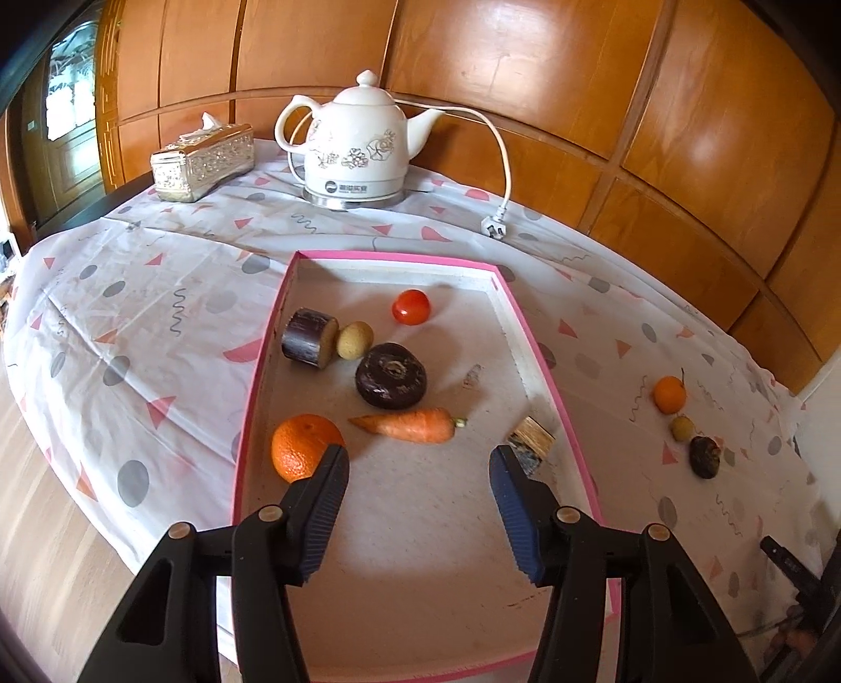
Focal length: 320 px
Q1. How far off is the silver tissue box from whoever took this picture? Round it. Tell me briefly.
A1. About 0.36 m.

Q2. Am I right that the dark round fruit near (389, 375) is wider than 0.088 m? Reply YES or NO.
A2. NO

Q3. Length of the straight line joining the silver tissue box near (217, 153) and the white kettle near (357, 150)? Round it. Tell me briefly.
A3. I'd say 0.26 m.

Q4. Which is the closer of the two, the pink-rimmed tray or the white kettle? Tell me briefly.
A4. The pink-rimmed tray is closer to the camera.

